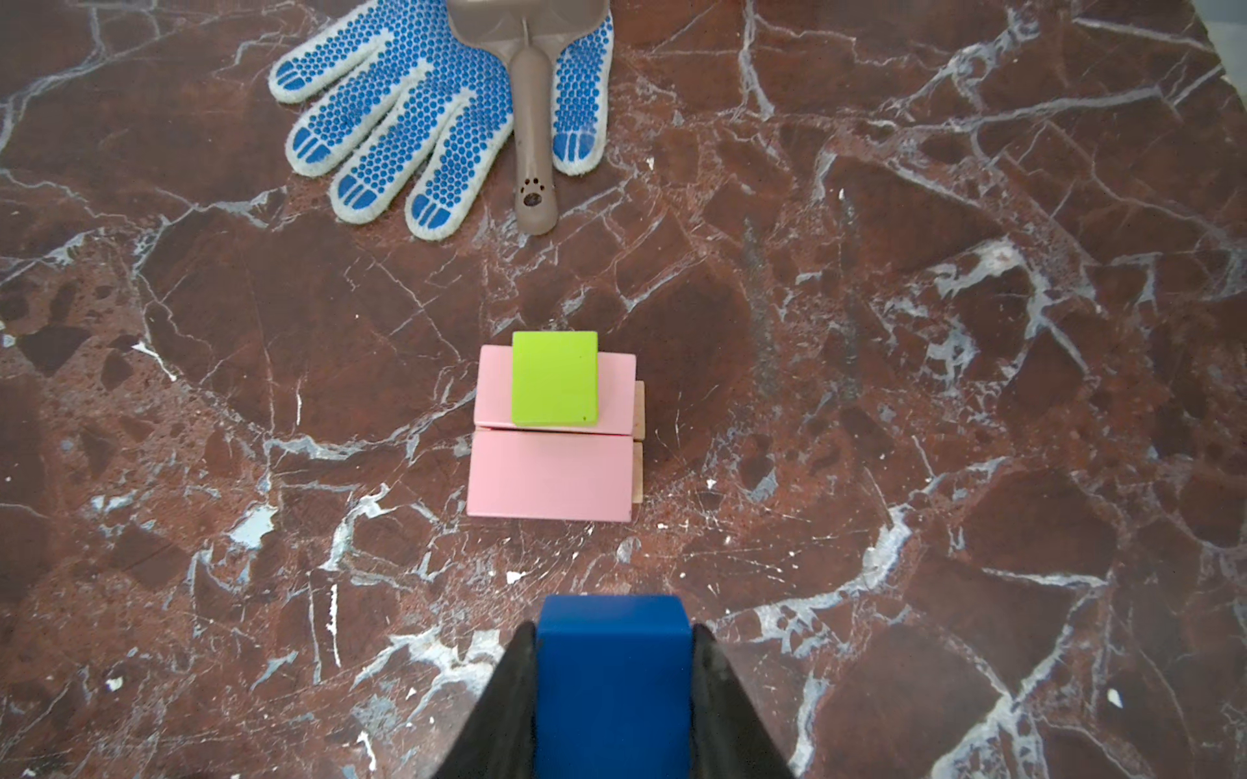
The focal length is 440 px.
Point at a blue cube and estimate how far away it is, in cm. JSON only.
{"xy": [614, 674], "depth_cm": 8.4}
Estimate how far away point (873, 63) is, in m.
0.248
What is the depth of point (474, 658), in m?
0.192
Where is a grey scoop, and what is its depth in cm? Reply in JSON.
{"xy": [532, 102], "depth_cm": 22.5}
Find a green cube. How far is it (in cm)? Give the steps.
Position in the image: (554, 378)
Endpoints: (554, 332), (554, 426)
Apparent size = 426 - 332 = 94 px
Actual size ≈ 3.1 cm
Depth = focal length * actual size / apparent size = 440 * 3.1 / 94 = 14.5 cm
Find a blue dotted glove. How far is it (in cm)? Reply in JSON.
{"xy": [432, 115], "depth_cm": 22.7}
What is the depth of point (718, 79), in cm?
24.3
